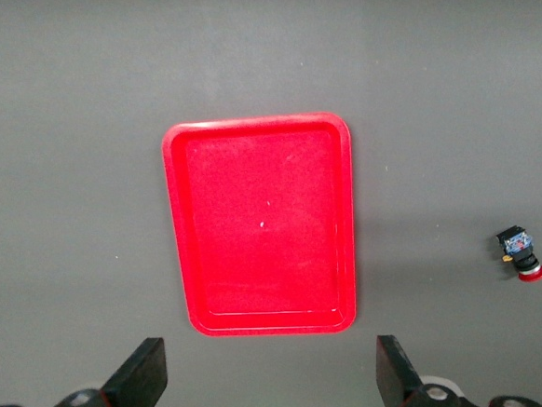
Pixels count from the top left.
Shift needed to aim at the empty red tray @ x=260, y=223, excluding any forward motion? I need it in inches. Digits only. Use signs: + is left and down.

(1.7, -1.1)

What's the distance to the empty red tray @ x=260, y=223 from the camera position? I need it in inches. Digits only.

21.9

